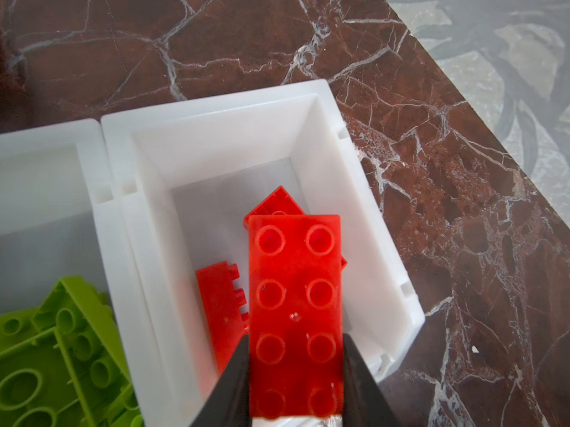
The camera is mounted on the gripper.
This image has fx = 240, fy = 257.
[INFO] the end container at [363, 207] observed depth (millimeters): 131
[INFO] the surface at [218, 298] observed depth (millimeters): 145
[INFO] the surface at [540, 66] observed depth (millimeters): 258
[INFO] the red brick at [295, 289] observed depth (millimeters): 78
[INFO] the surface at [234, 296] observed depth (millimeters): 146
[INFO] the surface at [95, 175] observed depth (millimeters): 107
